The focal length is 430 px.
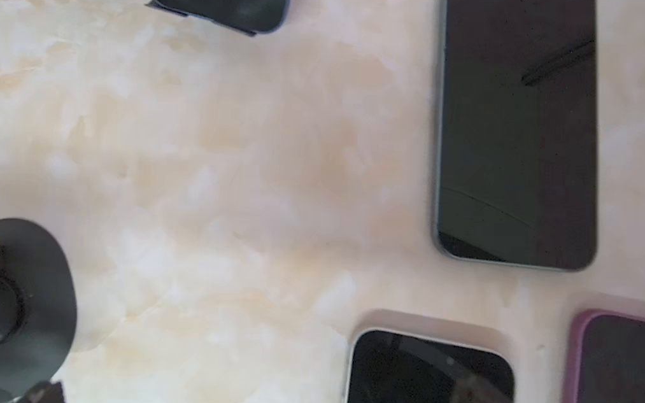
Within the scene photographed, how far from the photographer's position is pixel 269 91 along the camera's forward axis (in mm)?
218

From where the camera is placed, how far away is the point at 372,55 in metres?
0.22

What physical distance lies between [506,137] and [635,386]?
0.361 feet

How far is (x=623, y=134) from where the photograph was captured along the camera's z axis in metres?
0.23

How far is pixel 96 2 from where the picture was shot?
21.4cm

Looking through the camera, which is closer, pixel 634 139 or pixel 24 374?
pixel 24 374

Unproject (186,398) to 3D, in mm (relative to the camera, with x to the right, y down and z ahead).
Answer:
(-66, 87, 204)

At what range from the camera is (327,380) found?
0.21 metres

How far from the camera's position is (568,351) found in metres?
0.22

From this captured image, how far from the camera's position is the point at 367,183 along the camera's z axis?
0.22 meters

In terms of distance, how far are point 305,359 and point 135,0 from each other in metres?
0.20

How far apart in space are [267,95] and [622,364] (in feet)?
0.63

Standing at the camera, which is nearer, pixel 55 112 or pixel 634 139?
pixel 55 112

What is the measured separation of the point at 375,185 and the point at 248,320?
8.8cm

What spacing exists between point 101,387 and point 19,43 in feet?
0.58

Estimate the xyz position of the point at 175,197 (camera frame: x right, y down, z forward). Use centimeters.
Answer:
(-7.6, -0.2, 21.1)

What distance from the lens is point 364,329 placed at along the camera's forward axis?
0.21 meters

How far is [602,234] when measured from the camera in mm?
226

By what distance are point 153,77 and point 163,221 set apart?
2.83 inches

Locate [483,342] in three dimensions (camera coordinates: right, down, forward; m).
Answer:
(0.071, 0.059, 0.218)
